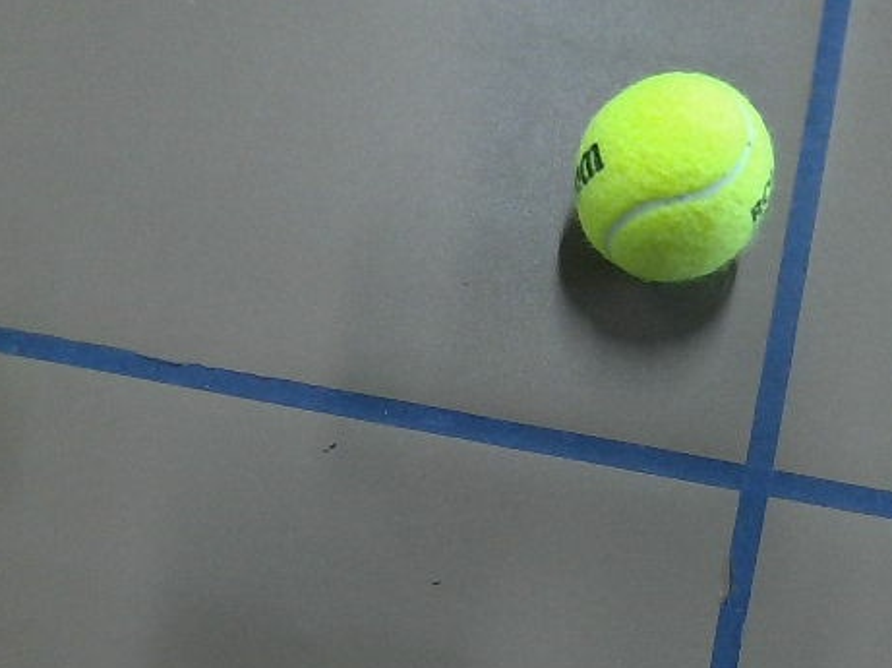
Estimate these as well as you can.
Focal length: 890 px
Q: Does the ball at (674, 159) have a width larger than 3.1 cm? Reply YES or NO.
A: YES
